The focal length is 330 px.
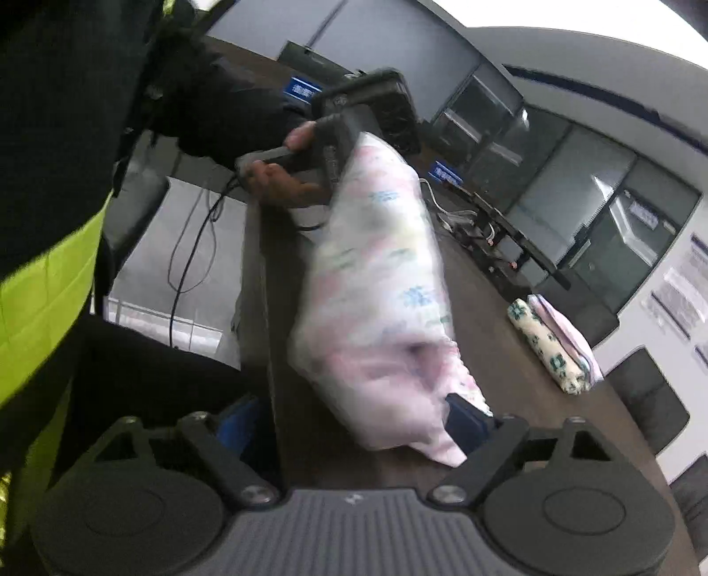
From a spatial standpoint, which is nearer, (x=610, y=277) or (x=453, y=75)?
(x=610, y=277)

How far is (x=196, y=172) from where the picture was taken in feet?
5.93

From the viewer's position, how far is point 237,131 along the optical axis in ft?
0.92

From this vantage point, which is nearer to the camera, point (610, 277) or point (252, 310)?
point (252, 310)

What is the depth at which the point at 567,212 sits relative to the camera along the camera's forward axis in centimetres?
308.8

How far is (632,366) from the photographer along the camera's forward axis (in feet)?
3.71

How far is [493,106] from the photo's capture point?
354.5 cm

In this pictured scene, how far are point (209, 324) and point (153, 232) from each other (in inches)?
24.86

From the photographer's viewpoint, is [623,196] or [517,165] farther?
[517,165]

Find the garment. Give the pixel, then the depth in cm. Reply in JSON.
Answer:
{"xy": [381, 288], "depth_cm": 12.7}

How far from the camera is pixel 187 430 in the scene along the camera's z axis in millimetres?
79

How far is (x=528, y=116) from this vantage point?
11.744ft

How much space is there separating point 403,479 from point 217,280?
139.9 cm

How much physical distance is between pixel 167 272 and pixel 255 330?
1291mm

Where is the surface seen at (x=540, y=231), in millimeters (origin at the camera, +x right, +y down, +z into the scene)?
(2172, -1058, 3350)

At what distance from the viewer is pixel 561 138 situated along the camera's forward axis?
10.365ft

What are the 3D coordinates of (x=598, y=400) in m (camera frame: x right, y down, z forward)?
(0.544, 0.177, 0.579)

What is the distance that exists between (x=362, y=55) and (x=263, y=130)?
392.4cm
